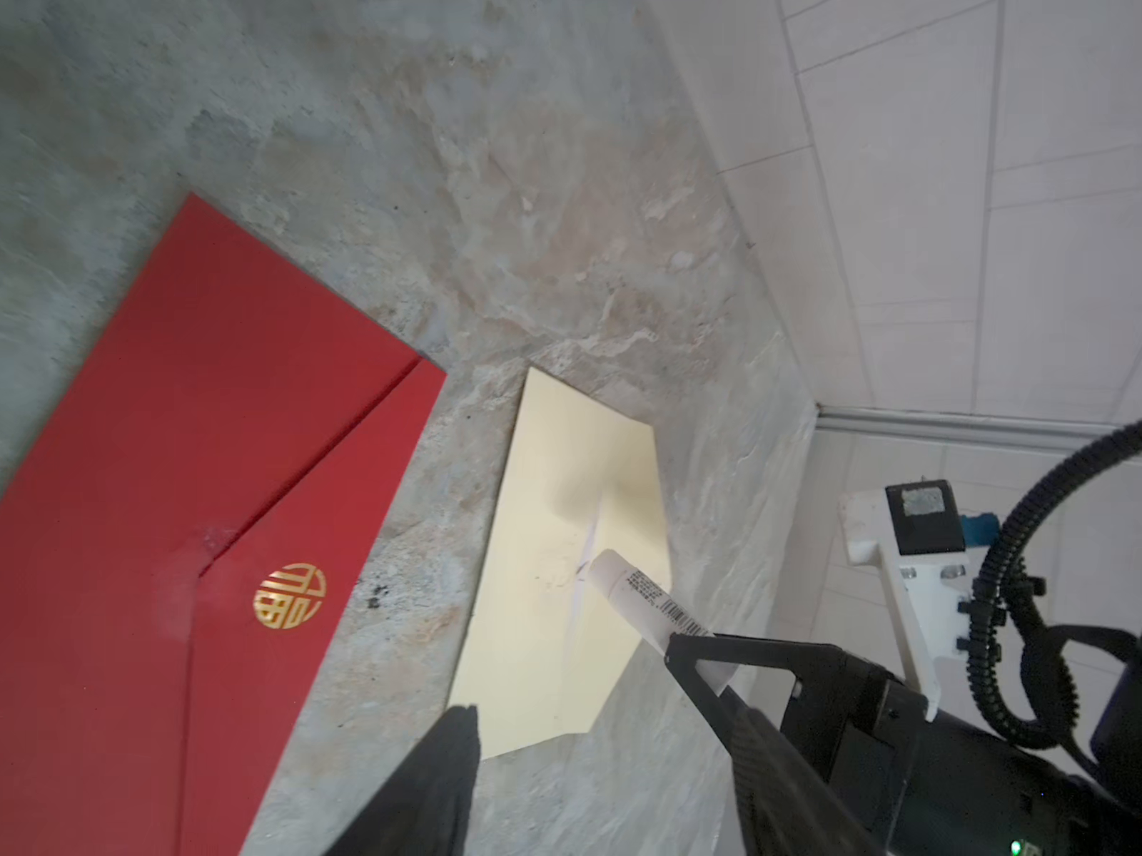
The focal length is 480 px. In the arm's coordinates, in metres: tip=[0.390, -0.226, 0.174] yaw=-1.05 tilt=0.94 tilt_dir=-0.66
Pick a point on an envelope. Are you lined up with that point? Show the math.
Envelope: pixel (148, 593)
Going straight down, the gripper lands at: (285, 552)
Gap right in the image ≈ -0.041 m
Gap up in the image ≈ -0.002 m
Image right, in the arm's axes = (cos(yaw), sin(yaw)) = (cos(-1.05), sin(-1.05)) = (0.498, -0.867)
Image up, in the arm's axes = (-sin(yaw), cos(yaw)) = (0.867, 0.498)
Move = gap right · image right + gap up · image up = -0.041 · (0.498, -0.867) + (-0.002) · (0.867, 0.498) = (-0.022, 0.035) m
Target = tip + move = (0.390, -0.226) + (-0.022, 0.035) = (0.368, -0.191) m
Length of the move = √((-0.022)² + 0.035²) = 0.041 m
Lined up (within 0.02 m)? 0.041 ≥ 0.02, so no
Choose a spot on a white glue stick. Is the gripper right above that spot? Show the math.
White glue stick: pixel (638, 598)
Going straight down, the gripper lands at: (285, 552)
Gap right in the image ≈ 0.152 m
Gap up in the image ≈ -0.054 m
Image right, in the arm's axes = (cos(yaw), sin(yaw)) = (cos(-1.05), sin(-1.05)) = (0.498, -0.867)
Image up, in the arm's axes = (-sin(yaw), cos(yaw)) = (0.867, 0.498)
Move = gap right · image right + gap up · image up = 0.152 · (0.498, -0.867) + (-0.054) · (0.867, 0.498) = (0.029, -0.159) m
Target = tip + move = (0.390, -0.226) + (0.029, -0.159) = (0.419, -0.385) m
Length of the move = √(0.029² + (-0.159)²) = 0.162 m
Lined up (within 0.02 m)? 0.162 ≥ 0.02, so no
